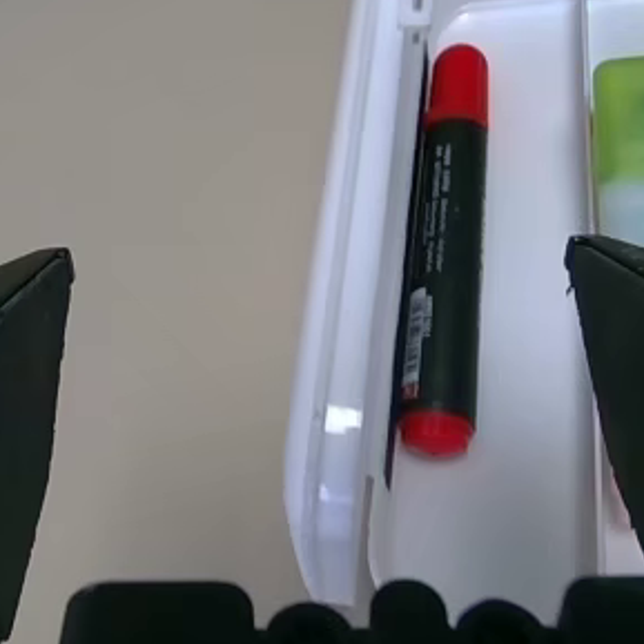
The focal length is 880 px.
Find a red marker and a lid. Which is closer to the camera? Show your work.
Red marker: at (444, 288), depth ≈ 21.8 cm
Lid: at (350, 306), depth ≈ 13.6 cm
Depths: 13.6 < 21.8
Answer: lid
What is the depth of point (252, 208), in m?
0.269
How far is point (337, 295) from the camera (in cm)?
13.7
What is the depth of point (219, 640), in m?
0.063
